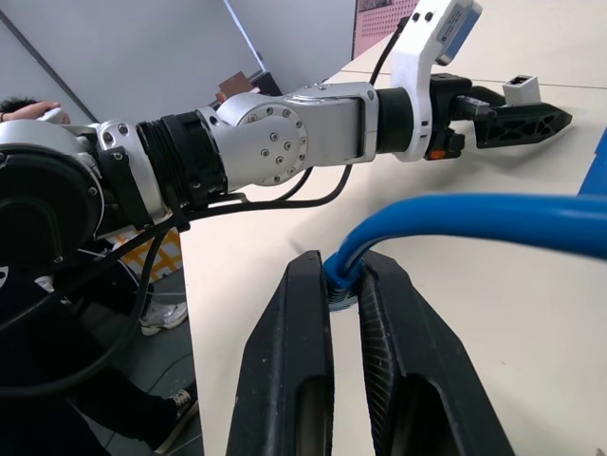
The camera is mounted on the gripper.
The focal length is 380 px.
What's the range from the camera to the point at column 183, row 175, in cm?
22.6

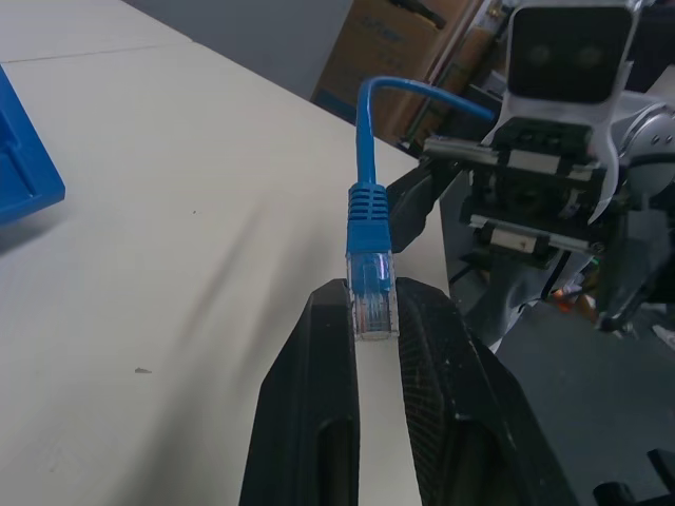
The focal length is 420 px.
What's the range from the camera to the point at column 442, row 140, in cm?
18.5

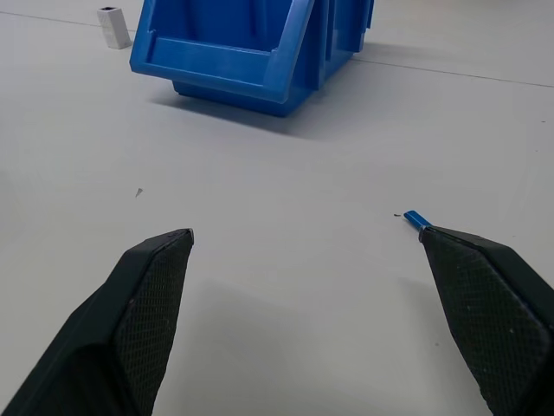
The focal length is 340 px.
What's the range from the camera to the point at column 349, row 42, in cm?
26.6

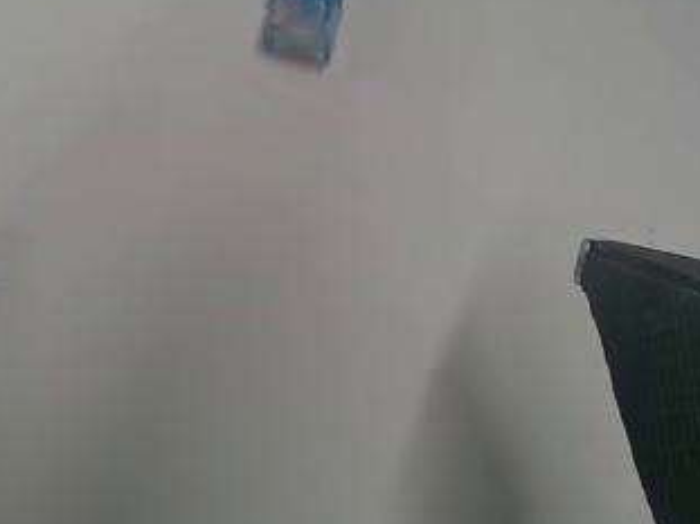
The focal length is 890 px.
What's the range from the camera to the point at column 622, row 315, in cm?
9.9

